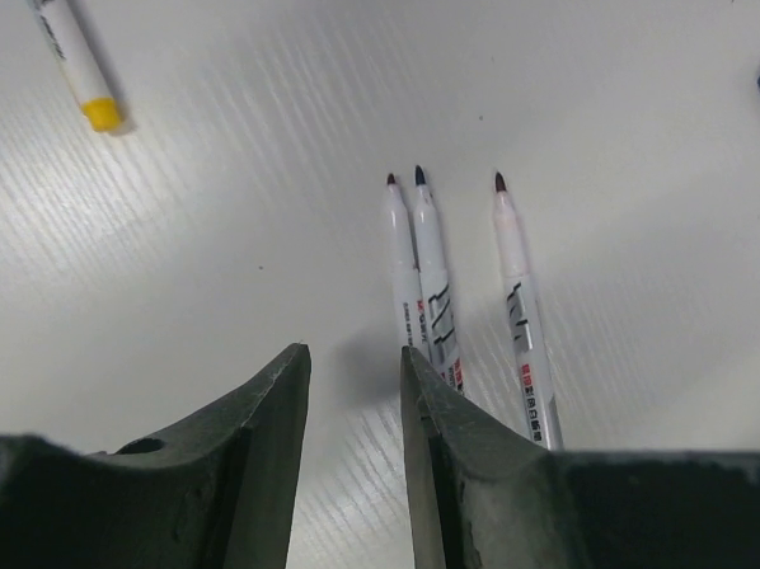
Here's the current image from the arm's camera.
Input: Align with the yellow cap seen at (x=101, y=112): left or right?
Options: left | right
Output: left
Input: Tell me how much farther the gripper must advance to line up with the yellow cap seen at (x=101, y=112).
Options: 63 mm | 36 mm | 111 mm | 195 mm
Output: 63 mm
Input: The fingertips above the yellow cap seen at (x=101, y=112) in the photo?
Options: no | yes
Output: no
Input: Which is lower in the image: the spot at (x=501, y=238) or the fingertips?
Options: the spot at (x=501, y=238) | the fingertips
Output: the fingertips
